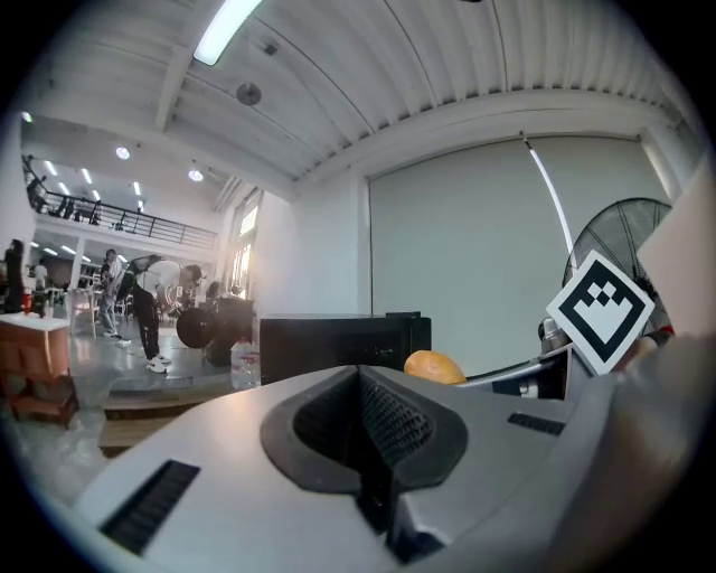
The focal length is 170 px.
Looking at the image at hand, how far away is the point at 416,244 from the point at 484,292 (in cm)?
75.9

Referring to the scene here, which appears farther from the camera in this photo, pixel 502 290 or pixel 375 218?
pixel 375 218

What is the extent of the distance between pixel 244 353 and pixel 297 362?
1618mm

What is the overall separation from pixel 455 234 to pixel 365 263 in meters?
0.926

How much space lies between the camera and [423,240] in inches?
61.31

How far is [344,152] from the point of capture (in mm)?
1864

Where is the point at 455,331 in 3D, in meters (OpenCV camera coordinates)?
(0.830, 0.405, 1.310)

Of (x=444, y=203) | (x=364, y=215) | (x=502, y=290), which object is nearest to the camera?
(x=502, y=290)

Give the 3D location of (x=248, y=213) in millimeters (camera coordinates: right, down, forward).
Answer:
(-3339, -2178, 4452)

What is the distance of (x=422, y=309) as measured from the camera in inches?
58.95

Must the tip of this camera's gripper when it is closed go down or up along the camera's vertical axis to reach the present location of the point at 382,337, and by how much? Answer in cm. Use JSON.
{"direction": "down", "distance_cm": 8.9}

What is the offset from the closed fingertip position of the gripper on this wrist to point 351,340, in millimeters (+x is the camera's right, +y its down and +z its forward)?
(-24, 82, 286)

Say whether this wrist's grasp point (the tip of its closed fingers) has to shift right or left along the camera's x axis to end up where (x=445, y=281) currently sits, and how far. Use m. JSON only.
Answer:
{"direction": "right", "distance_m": 0.764}

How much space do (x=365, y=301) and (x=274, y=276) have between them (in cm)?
167.6

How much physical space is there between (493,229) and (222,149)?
3.091 metres

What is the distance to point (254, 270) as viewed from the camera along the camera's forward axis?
308.9cm

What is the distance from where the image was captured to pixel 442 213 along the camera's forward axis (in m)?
1.472

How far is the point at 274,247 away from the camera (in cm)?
269.1

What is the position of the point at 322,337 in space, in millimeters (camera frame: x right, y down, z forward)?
(-78, 116, 357)

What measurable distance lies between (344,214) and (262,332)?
1.782 meters

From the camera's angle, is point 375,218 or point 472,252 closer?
point 472,252

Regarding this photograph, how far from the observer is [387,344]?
46.0 cm

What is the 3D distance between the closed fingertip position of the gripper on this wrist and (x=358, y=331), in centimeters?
29.8

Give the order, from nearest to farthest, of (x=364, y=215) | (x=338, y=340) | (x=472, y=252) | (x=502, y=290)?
(x=338, y=340), (x=502, y=290), (x=472, y=252), (x=364, y=215)

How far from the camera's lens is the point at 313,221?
2144mm

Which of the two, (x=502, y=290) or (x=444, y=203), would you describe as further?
(x=444, y=203)

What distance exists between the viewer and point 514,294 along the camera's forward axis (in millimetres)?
1078
